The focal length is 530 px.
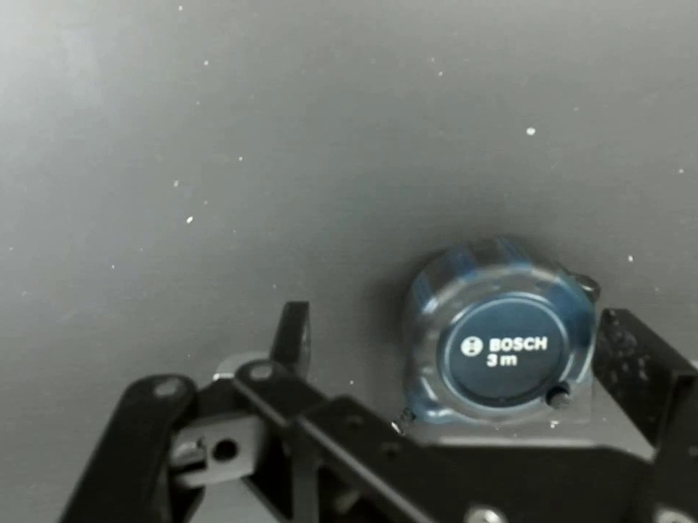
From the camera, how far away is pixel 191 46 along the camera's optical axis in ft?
0.571

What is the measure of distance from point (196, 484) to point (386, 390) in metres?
0.107

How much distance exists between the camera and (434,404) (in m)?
0.176

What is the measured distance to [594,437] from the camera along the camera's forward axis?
21.5cm

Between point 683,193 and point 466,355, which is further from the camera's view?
point 683,193

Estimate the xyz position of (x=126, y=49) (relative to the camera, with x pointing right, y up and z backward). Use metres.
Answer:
(-0.072, 0.069, -0.174)

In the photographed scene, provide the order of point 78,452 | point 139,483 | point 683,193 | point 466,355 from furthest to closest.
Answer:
1. point 78,452
2. point 683,193
3. point 466,355
4. point 139,483

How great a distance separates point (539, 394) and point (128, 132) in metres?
0.161

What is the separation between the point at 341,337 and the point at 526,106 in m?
0.105

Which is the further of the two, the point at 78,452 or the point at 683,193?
the point at 78,452

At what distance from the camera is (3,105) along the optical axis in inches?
7.05

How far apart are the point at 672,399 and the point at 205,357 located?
0.504 feet

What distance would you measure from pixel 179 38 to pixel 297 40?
3.8 centimetres

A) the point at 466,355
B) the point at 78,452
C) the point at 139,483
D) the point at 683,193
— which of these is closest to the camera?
the point at 139,483

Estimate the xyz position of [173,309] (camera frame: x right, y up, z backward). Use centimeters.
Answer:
(-6.5, -1.8, -19.9)

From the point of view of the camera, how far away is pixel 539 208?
0.618 ft

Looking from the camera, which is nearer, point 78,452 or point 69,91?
point 69,91

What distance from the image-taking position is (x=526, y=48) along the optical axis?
0.174m

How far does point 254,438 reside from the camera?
4.51 inches

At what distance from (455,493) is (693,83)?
0.170 metres

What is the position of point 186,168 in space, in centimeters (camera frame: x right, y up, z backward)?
(-5.6, 3.2, -18.5)

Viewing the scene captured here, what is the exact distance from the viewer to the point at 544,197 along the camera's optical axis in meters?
0.187

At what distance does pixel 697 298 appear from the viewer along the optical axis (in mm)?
198
